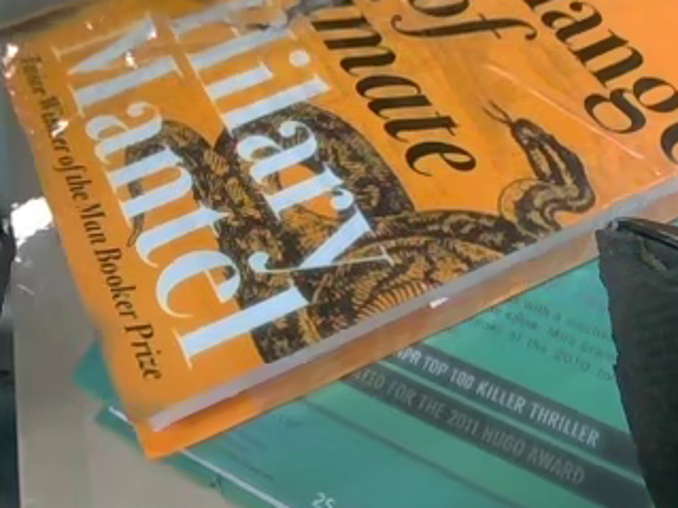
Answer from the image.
Between pixel (543, 47) and pixel (173, 322), the one that comes first in depth is pixel (173, 322).
The picture puts pixel (154, 466) at a depth of 26 centimeters.
Pixel (330, 506) has a depth from the camera of 25 centimeters.
Straight-line distance, pixel (294, 249) to pixel (587, 498): 11 centimeters.
The picture puts pixel (587, 498) at a depth of 25 centimeters.
Looking through the camera, pixel (213, 47) is about 32 centimeters away.
From the viewpoint of this photo, pixel (294, 249) is 27 centimeters away.
